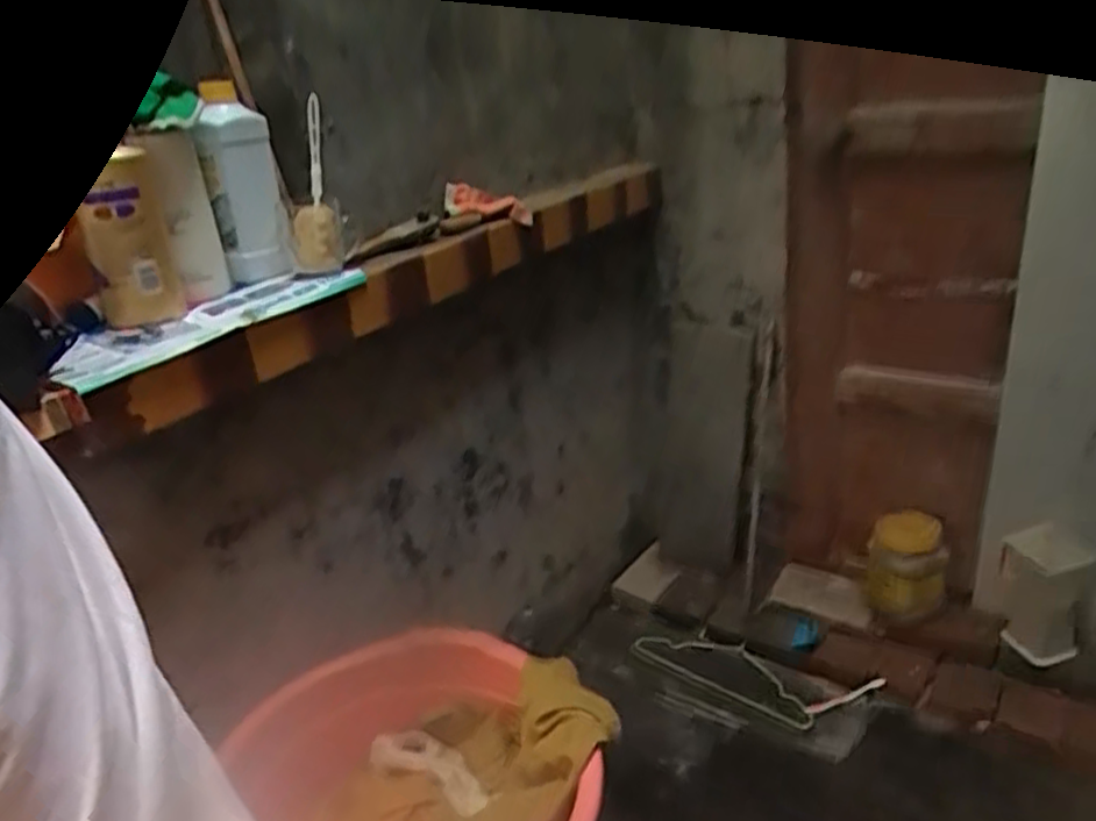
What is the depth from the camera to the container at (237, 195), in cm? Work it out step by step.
Edge pixels: (217, 79), (267, 280)
True span parallel to the image plane ≈ 26.7 cm
Span in the image = √((267 - 217)² + (280 - 79)²) = 207 px
Focal length ≈ 800 px
Distance from the camera = focal length × true span / span in the image = 800 × 26.7 / 207 = 103.2 cm
